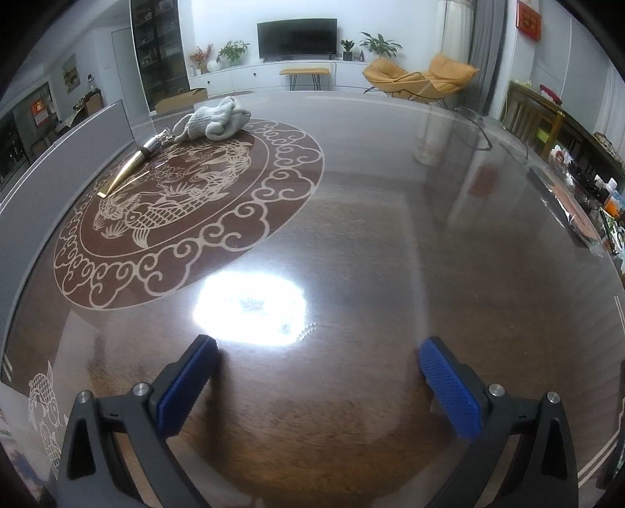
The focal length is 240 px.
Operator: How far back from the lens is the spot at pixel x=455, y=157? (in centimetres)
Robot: 23.8 cm.
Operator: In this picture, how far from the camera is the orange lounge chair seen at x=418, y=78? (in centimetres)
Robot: Its depth is about 114.6 cm.
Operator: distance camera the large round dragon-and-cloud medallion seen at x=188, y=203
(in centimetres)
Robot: Roughly 18.0 cm from the viewpoint.
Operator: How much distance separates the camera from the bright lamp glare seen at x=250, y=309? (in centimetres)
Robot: Estimated at 12.5 cm.
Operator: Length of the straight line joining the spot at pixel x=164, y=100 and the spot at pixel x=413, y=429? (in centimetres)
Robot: They're about 337.1 cm apart.
